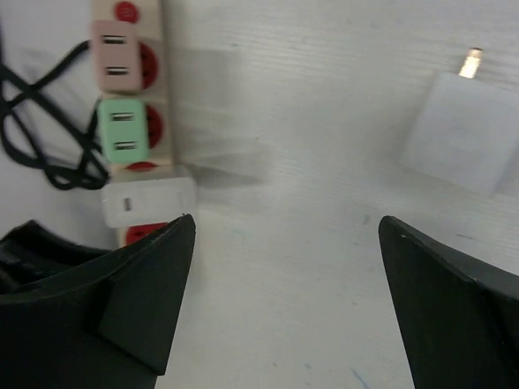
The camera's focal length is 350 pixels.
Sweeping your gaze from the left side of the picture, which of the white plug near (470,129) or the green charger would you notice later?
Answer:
The white plug.
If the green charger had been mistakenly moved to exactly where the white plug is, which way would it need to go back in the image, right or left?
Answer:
Left.
